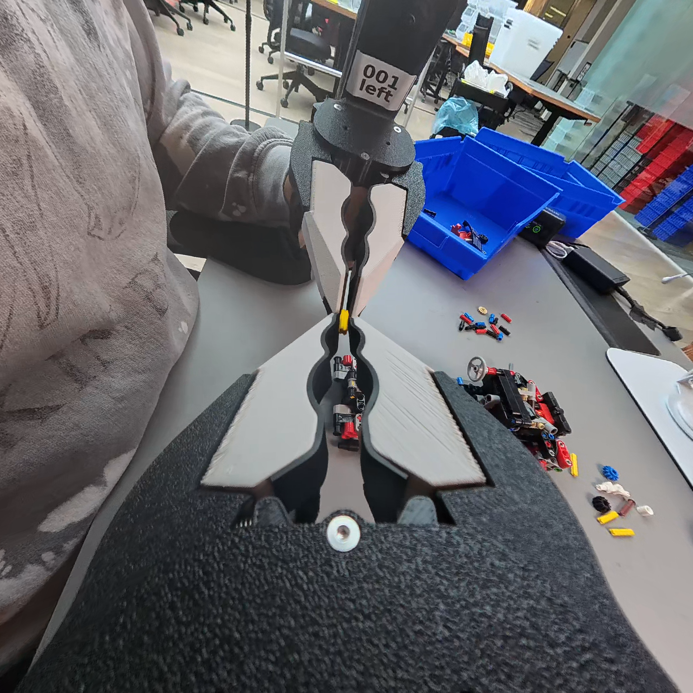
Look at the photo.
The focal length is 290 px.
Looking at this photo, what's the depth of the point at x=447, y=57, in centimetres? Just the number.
421.3
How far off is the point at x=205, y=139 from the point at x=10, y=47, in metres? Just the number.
0.198
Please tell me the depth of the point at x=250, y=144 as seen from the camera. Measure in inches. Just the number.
11.3
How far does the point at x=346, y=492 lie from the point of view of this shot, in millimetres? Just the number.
217
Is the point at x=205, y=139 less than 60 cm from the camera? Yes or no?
Yes
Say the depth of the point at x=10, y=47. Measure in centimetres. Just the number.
11.5
